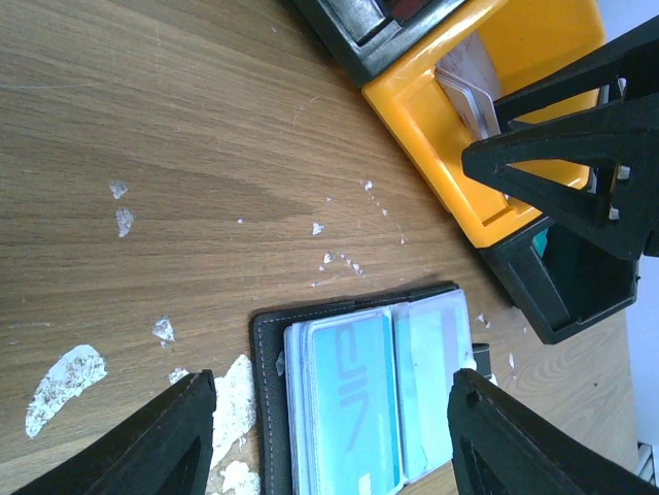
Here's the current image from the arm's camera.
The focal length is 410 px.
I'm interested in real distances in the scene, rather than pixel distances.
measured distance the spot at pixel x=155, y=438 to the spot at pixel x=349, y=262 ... 14.5 cm
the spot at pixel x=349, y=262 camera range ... 20.4 cm
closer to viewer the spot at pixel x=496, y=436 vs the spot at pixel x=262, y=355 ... the spot at pixel x=496, y=436
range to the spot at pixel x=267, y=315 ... 16.5 cm
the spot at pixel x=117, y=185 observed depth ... 13.3 cm
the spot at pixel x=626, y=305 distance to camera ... 28.4 cm
